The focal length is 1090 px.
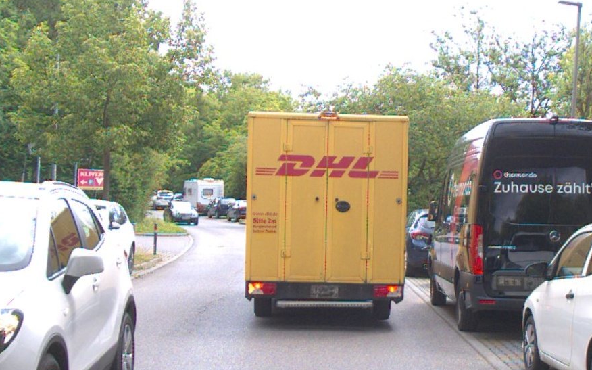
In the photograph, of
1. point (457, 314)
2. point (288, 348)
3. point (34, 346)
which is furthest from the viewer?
point (457, 314)

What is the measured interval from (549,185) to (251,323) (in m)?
4.46

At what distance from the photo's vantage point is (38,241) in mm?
7808

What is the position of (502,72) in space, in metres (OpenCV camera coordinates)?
(12.18, -6.32, 63.89)

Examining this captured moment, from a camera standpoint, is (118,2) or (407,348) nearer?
(407,348)

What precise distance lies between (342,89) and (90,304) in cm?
3106

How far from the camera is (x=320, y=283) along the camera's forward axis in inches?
543

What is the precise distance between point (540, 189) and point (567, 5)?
44.4 feet

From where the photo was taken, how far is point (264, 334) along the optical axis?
13497 mm

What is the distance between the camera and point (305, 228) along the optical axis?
45.3 ft

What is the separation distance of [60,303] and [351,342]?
6.65 metres

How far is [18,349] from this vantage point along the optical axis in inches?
240

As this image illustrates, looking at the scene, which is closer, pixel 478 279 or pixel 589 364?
pixel 589 364

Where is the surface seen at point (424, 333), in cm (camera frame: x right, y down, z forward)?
(163, 180, 1380)

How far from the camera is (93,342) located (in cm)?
728

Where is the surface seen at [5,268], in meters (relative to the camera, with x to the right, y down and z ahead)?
(-1.78, 0.49, 6.80)

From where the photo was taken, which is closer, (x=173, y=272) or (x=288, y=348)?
(x=288, y=348)

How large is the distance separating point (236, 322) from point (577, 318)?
266 inches

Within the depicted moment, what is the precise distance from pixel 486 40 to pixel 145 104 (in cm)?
4079

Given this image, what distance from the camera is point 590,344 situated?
27.4 feet

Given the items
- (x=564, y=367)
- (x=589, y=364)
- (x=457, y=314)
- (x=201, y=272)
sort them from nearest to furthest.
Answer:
(x=589, y=364) < (x=564, y=367) < (x=457, y=314) < (x=201, y=272)

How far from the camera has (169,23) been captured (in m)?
25.8

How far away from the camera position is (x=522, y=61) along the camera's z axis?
195ft
